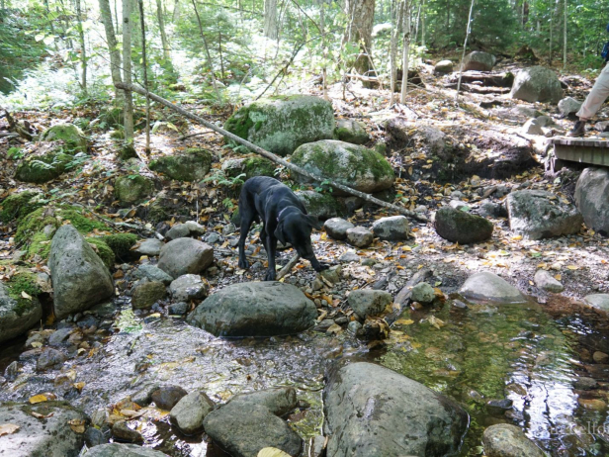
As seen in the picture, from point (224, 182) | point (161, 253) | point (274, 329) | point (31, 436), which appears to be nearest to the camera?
point (31, 436)

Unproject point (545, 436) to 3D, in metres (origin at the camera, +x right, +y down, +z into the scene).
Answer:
(1.66, 1.44, 2.68)

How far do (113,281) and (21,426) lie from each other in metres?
2.81

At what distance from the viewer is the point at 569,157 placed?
23.1ft

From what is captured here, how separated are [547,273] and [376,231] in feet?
8.50

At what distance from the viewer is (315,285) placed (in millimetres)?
5232

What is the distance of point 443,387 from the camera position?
3.32m

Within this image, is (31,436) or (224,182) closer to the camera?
(31,436)

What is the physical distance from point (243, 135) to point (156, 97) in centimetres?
194

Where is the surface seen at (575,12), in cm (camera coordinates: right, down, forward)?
(1015, -808, 1447)

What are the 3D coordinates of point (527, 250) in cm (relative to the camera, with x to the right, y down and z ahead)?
(337, 34, 586)

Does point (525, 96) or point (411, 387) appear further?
point (525, 96)

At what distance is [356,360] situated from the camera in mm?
3668

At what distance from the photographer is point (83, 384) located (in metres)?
3.49

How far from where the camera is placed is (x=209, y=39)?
50.1 ft

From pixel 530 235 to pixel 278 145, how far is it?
17.5 ft

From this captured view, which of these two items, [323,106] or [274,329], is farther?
[323,106]

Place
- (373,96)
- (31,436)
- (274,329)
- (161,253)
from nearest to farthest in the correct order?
1. (31,436)
2. (274,329)
3. (161,253)
4. (373,96)

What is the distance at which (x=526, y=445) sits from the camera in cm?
247

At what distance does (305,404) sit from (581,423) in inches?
79.6

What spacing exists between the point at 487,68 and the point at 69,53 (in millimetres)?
14148

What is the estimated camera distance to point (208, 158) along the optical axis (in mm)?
8406

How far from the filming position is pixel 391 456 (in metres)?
2.41
